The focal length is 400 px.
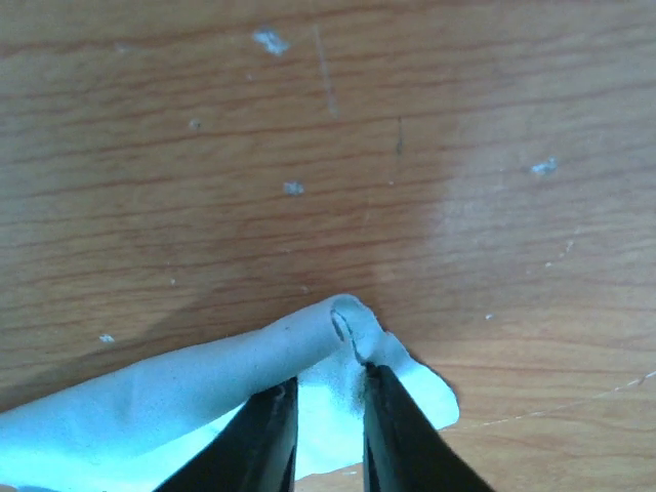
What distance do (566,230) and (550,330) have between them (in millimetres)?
28

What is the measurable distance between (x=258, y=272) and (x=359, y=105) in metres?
0.038

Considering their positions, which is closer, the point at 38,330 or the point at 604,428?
the point at 38,330

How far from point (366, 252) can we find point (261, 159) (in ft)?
0.087

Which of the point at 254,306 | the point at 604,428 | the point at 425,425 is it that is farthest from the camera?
the point at 604,428

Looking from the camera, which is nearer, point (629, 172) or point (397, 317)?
point (629, 172)

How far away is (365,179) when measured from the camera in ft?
0.225

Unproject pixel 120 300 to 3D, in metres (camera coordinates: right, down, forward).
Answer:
(-0.044, 0.012, 0.086)

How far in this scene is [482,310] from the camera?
86 millimetres

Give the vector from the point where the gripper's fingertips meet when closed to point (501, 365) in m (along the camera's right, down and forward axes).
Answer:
(0.041, -0.003, 0.002)

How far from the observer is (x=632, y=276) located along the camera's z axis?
0.265ft

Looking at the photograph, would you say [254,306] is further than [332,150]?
Yes

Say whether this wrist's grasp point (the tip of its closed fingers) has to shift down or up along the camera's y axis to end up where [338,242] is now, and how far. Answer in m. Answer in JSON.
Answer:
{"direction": "up", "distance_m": 0.033}

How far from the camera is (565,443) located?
11.8cm

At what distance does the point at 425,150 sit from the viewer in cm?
6.5

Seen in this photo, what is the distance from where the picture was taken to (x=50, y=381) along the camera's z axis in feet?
0.335

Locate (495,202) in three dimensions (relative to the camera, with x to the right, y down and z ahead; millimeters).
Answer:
(30, -7, 71)

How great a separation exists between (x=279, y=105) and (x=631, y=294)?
8.2 centimetres

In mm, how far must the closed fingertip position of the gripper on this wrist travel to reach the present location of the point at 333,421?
20

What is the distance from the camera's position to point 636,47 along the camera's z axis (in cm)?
5.6

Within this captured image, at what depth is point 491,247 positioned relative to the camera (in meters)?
0.077

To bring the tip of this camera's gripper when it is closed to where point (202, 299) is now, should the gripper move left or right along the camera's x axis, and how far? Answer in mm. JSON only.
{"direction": "left", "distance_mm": 28}

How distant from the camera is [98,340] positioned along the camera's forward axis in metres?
0.093

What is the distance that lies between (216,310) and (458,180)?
56 millimetres

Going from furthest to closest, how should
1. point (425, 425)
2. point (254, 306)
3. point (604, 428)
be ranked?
point (604, 428)
point (254, 306)
point (425, 425)

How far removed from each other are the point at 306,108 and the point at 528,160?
0.038 m

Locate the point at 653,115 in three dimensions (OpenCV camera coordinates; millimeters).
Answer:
(51, -20, 62)
